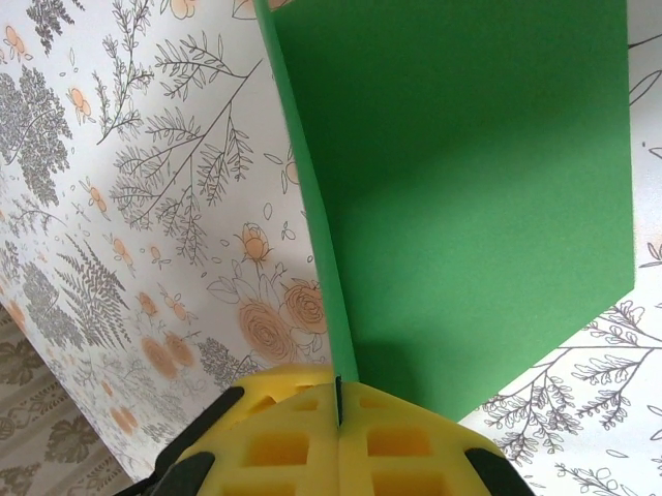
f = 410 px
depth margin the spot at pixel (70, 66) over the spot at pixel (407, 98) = 9cm.
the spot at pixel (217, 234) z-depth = 20cm.
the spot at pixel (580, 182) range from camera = 10cm.
